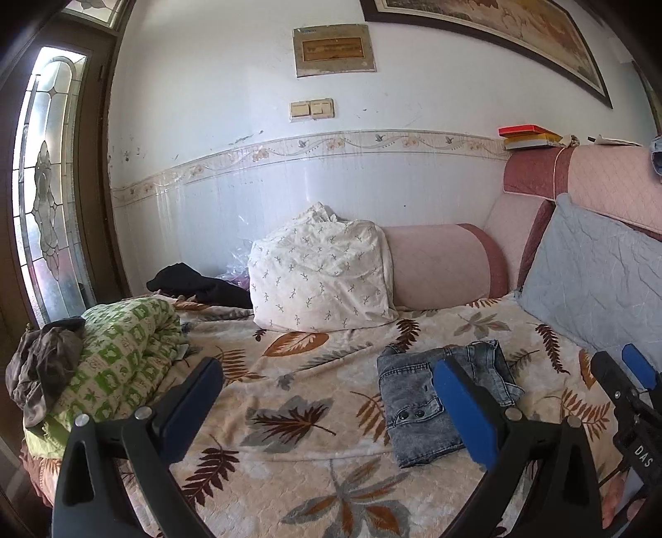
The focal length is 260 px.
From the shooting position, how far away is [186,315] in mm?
680

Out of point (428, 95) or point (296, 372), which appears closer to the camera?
point (296, 372)

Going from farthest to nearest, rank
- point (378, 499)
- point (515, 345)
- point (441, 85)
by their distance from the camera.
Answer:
point (441, 85) → point (515, 345) → point (378, 499)

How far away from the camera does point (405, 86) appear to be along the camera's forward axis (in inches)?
30.04

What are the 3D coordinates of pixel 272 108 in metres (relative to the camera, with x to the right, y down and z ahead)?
(-0.218, -0.705, 0.822)

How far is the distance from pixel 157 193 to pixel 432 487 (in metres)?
1.365

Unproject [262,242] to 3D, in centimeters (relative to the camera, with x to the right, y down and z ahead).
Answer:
(-20.4, -13.3, 78.0)

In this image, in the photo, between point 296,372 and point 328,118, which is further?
point 328,118

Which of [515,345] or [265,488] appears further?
[515,345]

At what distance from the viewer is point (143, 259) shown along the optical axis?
1060mm

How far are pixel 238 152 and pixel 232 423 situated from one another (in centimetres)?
94.8

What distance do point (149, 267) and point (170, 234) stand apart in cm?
23.8

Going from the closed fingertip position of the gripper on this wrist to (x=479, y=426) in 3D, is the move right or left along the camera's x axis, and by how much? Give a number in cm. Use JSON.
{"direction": "right", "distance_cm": 5.1}

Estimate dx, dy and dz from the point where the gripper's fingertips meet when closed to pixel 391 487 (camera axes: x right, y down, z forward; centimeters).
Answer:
(8.4, 22.5, 11.1)

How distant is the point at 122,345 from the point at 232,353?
27.6 cm

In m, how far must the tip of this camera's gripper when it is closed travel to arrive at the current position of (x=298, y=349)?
0.474

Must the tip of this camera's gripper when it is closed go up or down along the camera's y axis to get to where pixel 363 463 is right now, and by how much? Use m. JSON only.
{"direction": "down", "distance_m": 0.214}

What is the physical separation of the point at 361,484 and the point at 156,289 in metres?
0.871

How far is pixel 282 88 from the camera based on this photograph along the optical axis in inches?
31.10

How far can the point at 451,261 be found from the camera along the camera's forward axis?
722 mm

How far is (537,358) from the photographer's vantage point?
40.5 cm

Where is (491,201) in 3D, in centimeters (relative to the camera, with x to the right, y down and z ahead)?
(71.9, -36.1, 89.6)

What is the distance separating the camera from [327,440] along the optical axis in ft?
1.098

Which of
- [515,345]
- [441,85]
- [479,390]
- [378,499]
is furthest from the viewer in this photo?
[441,85]

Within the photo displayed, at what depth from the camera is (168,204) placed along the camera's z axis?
3.161 ft

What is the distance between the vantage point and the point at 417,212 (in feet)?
3.084

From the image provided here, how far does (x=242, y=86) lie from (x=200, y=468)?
122.7 cm
